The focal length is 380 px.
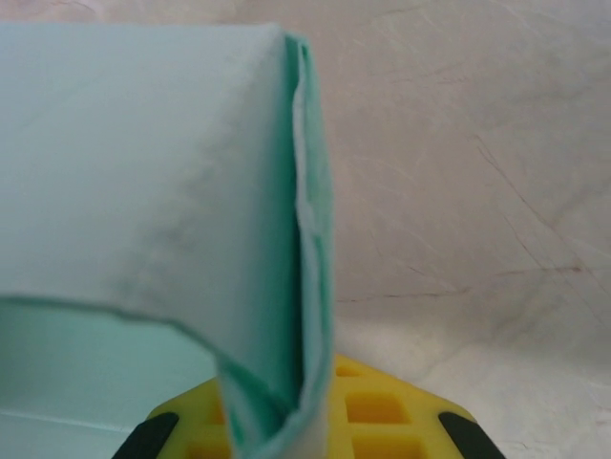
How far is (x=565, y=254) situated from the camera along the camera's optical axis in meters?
0.127

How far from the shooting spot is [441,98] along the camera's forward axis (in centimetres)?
14.9

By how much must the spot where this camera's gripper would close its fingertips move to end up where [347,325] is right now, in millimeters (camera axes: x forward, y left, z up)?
(64, -18, -4)

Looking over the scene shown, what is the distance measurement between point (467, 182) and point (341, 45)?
0.275ft

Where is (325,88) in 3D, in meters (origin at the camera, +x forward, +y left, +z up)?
(0.171, -0.011, 0.065)

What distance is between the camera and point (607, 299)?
0.122 meters

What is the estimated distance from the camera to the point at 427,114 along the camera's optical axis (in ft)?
0.495

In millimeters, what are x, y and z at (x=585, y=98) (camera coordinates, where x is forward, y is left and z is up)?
(129, -99, 46)

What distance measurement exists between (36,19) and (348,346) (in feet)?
1.034

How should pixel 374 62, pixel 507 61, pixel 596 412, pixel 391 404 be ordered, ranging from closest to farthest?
pixel 391 404, pixel 596 412, pixel 507 61, pixel 374 62

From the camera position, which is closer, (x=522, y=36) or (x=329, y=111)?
(x=522, y=36)

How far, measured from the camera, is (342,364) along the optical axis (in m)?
0.083

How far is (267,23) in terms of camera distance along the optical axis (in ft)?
0.614

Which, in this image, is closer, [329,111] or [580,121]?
[580,121]

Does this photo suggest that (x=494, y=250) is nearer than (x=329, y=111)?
Yes

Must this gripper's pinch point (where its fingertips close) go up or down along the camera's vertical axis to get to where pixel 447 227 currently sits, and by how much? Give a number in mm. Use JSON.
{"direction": "up", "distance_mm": 36}

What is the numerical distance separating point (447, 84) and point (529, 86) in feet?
0.095

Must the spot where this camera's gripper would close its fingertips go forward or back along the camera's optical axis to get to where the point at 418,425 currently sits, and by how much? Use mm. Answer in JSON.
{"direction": "back", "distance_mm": 34}

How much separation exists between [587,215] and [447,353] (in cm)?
6.8

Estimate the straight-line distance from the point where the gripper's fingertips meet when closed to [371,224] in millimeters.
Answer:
79

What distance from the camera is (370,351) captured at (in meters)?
0.152

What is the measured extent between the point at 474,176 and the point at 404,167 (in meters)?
0.027

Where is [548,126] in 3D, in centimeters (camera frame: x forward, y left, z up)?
(13.3, -8.9, 3.7)

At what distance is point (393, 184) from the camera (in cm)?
15.4

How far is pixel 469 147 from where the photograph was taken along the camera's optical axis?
143mm

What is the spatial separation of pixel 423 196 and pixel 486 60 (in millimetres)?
57

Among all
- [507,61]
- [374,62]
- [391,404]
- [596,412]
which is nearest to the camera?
[391,404]
